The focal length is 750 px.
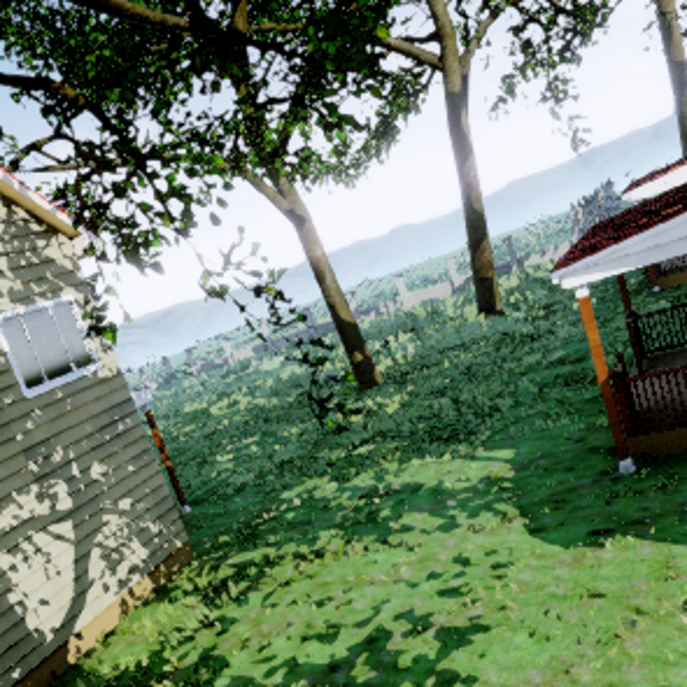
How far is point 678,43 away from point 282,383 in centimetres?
3058

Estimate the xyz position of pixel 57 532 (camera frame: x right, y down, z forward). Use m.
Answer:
(-4.57, 3.01, 11.03)

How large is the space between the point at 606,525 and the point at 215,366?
1787 inches

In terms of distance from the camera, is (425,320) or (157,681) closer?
(157,681)

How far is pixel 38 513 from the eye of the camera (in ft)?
35.5

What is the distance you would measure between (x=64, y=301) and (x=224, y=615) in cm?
614

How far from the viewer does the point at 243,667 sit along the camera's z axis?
8982 mm

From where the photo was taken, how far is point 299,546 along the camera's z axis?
12839mm

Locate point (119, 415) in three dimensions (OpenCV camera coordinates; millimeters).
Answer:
(-4116, 1336, 13183)

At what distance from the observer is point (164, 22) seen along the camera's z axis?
5449mm

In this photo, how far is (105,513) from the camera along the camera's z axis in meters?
12.1

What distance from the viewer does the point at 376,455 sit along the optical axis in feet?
55.2

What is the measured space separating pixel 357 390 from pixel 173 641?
617 inches

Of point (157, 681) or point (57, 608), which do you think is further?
point (57, 608)

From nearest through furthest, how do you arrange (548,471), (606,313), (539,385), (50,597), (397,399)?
(50,597) < (548,471) < (539,385) < (397,399) < (606,313)

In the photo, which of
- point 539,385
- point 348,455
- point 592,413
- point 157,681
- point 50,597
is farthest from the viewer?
point 539,385

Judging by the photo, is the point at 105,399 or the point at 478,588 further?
the point at 105,399

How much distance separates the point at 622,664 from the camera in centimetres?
715

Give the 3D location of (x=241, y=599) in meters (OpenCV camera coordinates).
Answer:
(-1.61, 4.06, 11.19)

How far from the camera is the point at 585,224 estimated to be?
49.3 meters

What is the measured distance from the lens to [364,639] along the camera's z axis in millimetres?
8893

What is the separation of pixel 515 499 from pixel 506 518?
700 mm

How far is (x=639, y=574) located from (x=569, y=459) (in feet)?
14.6
